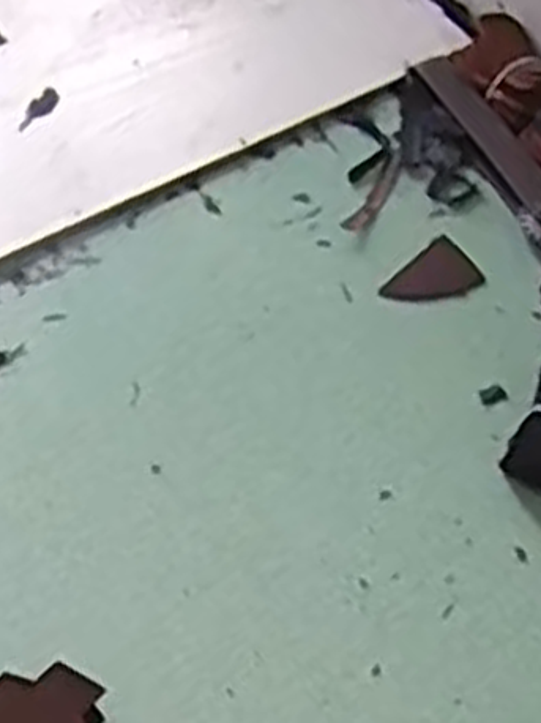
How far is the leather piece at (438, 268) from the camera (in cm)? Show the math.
Edge pixels: (385, 298), (451, 239)
Real size ≈ 4.8 cm
Apparent size = sqrt((451 - 385)^2 + (298 - 239)^2) = 89 px
Focal length ≈ 1220 px
Depth = focal length * real size / apparent size = 1220 * 4.8 / 89 = 65.8 cm
